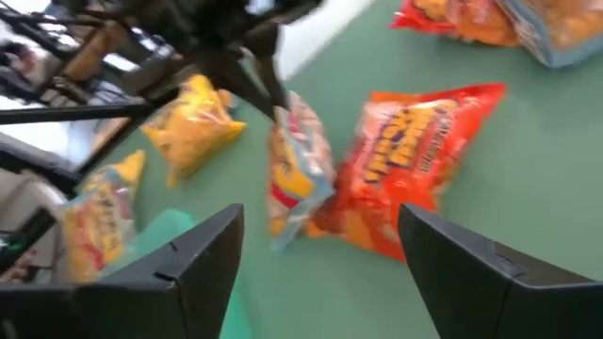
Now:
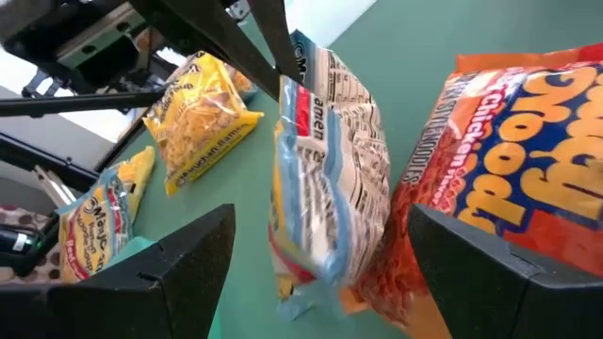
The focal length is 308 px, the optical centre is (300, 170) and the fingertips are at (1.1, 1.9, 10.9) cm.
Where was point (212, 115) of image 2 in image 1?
[208, 124]
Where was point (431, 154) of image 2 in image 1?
[356, 146]
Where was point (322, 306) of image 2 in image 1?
[301, 233]
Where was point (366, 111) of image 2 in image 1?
[317, 124]
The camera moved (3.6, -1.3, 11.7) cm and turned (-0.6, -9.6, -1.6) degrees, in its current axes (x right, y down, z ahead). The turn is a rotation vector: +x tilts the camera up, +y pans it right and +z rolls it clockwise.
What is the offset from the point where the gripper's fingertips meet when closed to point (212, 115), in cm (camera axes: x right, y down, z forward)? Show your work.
In image 1: (208, 124)
Lens distortion: small
With the camera's turn undone = (208, 124) rotated by (0.6, 9.6, 1.6) degrees = (263, 121)
Parallax in x = 263 - 212 = 51 px
Pixels from centre = 263 - 300 = -37 px
Depth = (focal length * move right - pixels from centre * move ahead) / parallax = (308 * 3.6 - (-37) * 11.7) / 51 = (1108.8 - (-432.9)) / 51 = 1541.7 / 51 = 30.2 cm
Right of the camera = (x - centre x) * depth / focal length = (212 - 300) * 30.2 / 308 = -8.6 cm
Down from the camera = (y - centre y) * depth / focal length = (115 - 170) * 30.2 / 308 = -5.4 cm
From the fingertips = (right, down, depth) - fingertips = (-8.6, -5.4, 30.2) - (1.1, 1.9, 10.9) = (-9.7, -7.3, 19.3) cm
Between the fingers? no
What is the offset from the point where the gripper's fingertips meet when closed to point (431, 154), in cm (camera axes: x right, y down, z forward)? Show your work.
In image 1: (356, 146)
Lens distortion: small, but there's too little parallax to triangulate reliably
Estimated depth: about 14.0 cm
Right of the camera = (x - centre x) * depth / focal length = (431 - 300) * 14.0 / 308 = 6.0 cm
Down from the camera = (y - centre y) * depth / focal length = (154 - 170) * 14.0 / 308 = -0.7 cm
From the fingertips = (right, down, depth) - fingertips = (6.0, -0.7, 14.0) - (1.1, 1.9, 10.9) = (4.9, -2.6, 3.1) cm
Between the fingers? no
